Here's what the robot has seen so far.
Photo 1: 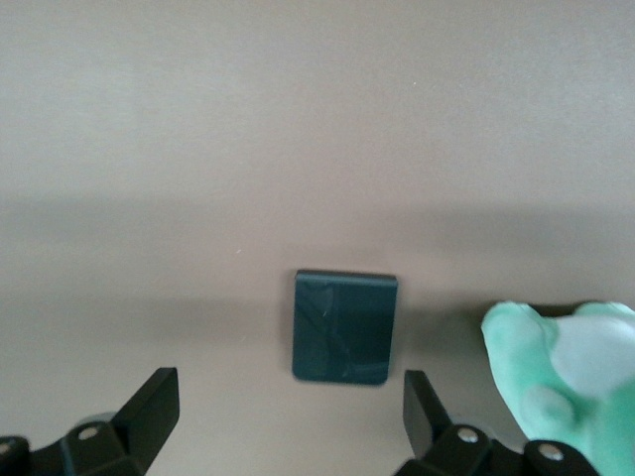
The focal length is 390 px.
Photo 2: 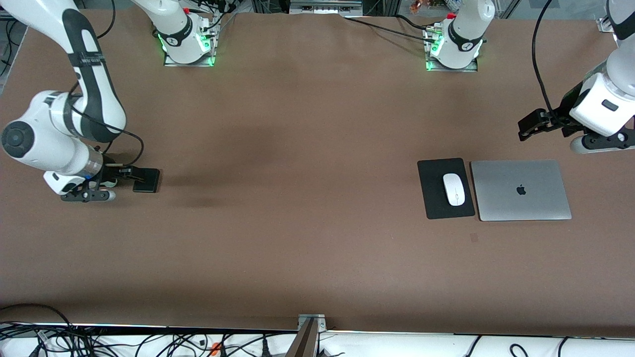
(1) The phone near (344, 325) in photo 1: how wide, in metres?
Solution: 0.071
